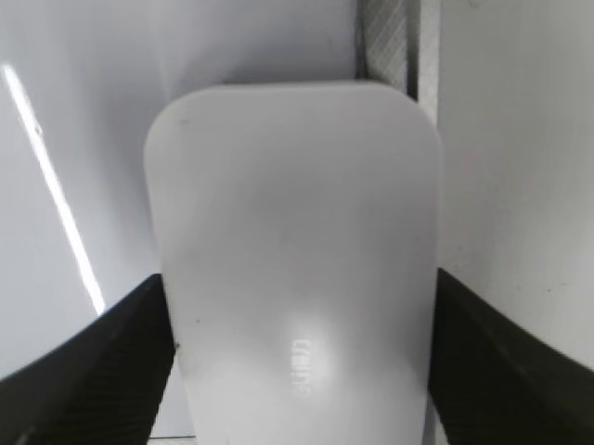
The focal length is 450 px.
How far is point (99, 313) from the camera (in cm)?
16.4
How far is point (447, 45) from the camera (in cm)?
12.7
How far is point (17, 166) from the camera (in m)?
0.142
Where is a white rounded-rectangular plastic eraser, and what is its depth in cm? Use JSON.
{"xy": [292, 269], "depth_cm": 10.0}
